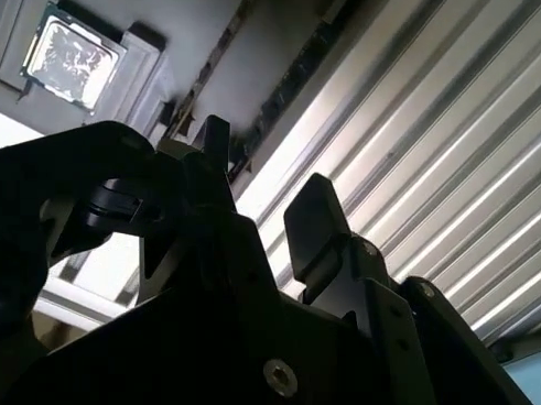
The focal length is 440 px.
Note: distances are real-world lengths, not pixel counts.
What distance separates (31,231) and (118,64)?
5.45 inches

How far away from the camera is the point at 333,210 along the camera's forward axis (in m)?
0.131

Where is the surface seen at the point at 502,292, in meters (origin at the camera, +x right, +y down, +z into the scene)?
(0.156, 0.060, 0.302)

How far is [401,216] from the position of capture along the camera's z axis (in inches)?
10.39

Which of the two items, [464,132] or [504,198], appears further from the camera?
[504,198]

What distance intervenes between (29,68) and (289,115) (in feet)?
0.405

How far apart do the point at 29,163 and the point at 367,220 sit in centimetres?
21.0

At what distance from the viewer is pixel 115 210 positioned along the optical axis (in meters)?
0.095

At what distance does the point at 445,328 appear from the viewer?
3.99 inches

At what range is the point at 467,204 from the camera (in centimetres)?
26.3

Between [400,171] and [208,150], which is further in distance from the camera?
[400,171]

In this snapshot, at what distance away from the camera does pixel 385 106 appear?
0.742 feet

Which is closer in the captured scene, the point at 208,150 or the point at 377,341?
the point at 377,341

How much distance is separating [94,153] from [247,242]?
0.040 m

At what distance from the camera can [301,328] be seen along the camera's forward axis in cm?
8.3

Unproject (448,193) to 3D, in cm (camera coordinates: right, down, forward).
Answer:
(10.3, -0.6, 25.7)

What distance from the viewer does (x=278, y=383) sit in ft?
0.208
